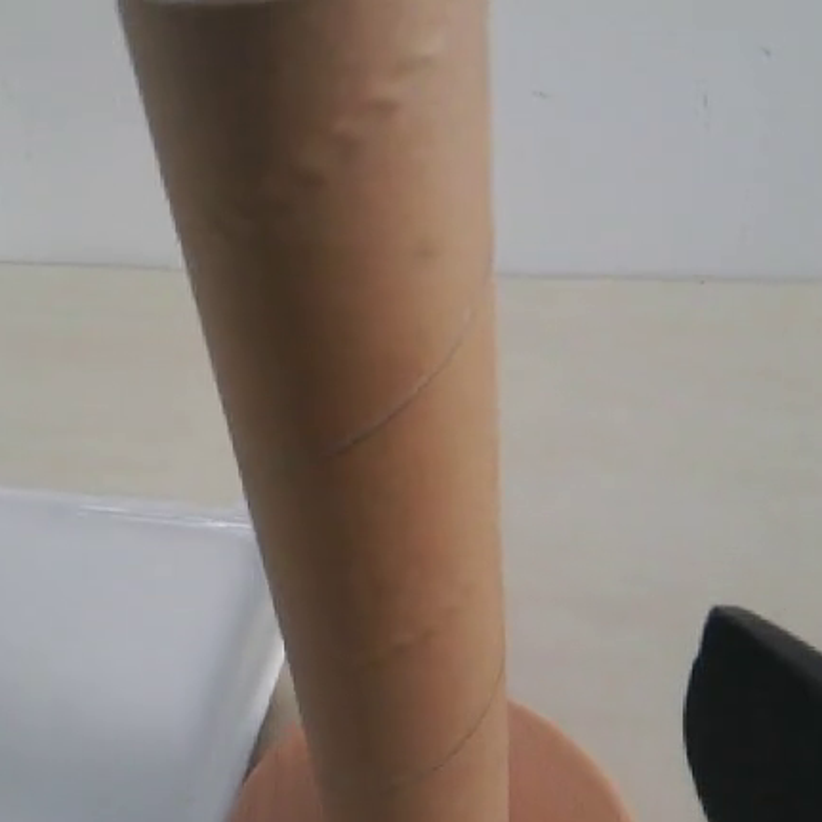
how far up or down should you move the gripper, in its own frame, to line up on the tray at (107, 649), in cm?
Down by 14.7 centimetres
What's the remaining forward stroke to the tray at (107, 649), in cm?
22.2 centimetres
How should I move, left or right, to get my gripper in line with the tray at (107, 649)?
Left
